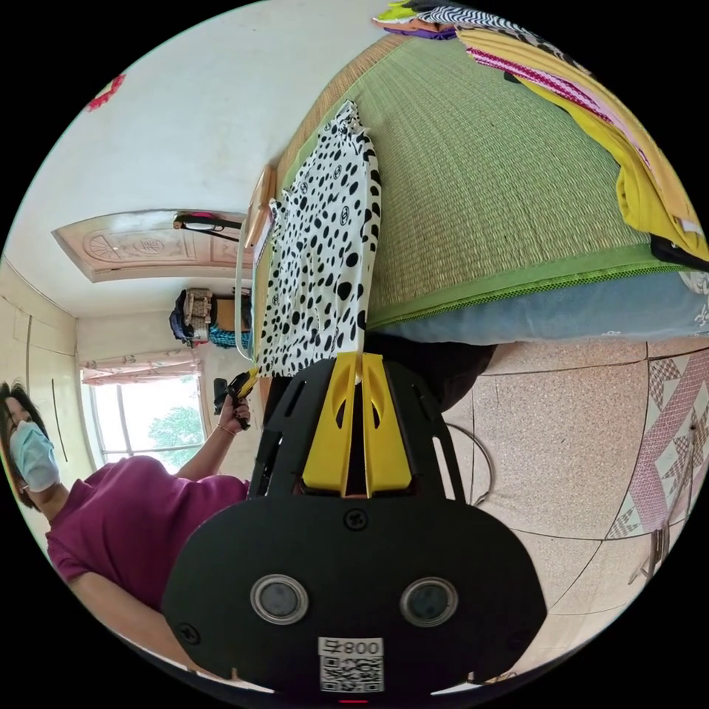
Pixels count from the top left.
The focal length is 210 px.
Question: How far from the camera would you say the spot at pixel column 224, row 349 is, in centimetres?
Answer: Somewhere near 264.5 centimetres.

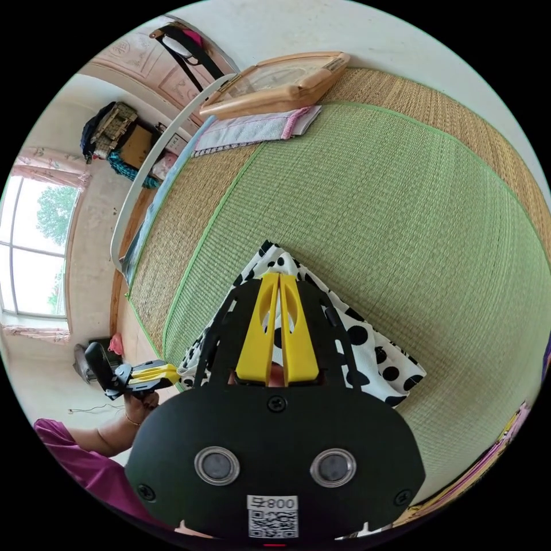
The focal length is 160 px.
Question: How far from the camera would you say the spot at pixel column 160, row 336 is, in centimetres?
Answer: Somewhere near 33.1 centimetres.

